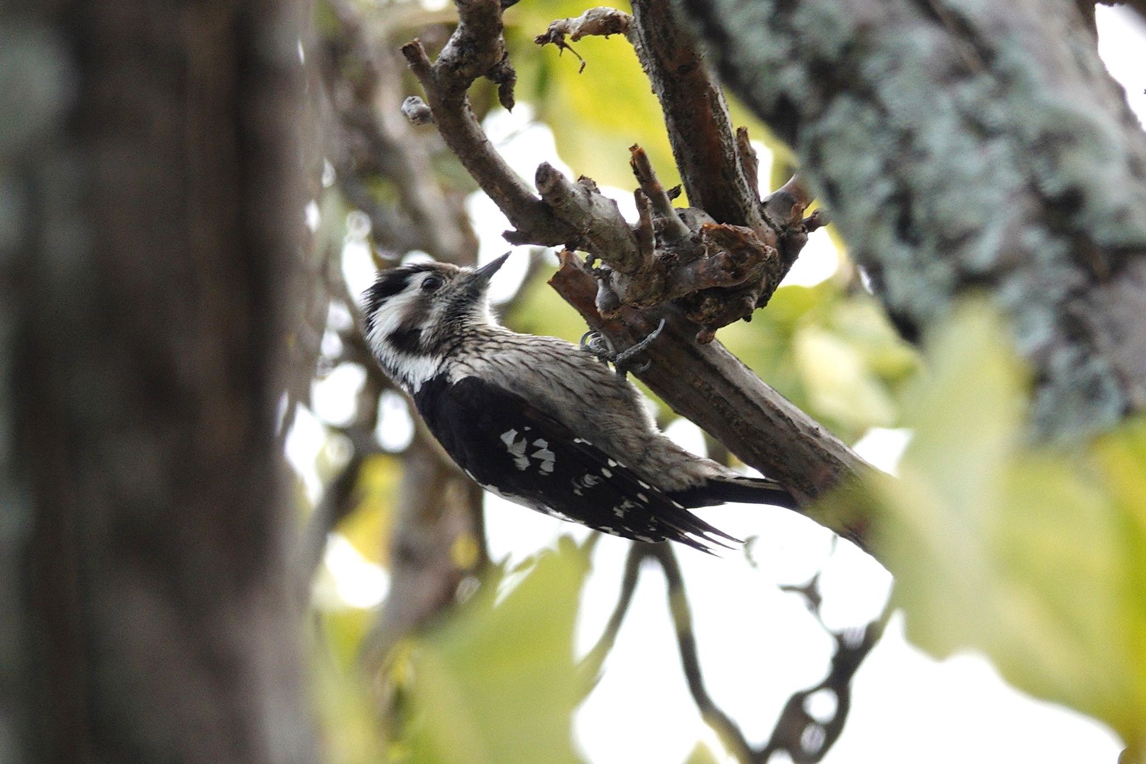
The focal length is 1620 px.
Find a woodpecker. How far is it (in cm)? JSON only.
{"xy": [541, 415], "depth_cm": 41.4}
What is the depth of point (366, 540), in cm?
51.7
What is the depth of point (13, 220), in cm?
18.8
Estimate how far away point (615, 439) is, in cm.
42.6
